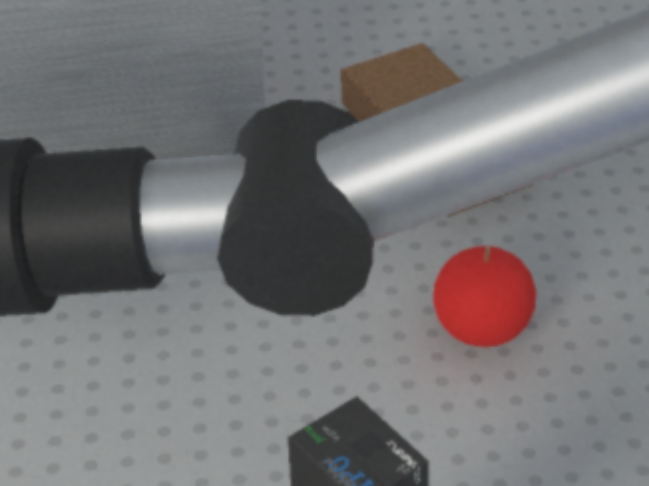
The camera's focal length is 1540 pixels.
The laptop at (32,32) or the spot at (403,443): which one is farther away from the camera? laptop at (32,32)
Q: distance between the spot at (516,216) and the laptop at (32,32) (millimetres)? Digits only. 334
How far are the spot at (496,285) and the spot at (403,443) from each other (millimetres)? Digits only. 276
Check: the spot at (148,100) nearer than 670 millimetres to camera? no
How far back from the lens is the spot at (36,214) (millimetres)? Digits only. 711
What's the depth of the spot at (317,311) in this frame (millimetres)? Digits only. 721
